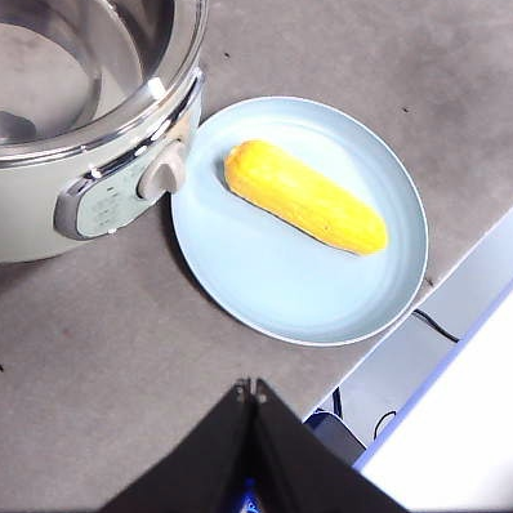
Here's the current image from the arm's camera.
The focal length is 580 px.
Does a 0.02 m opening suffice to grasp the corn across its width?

no

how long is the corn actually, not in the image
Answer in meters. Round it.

around 0.13 m

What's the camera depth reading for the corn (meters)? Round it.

around 0.41 m

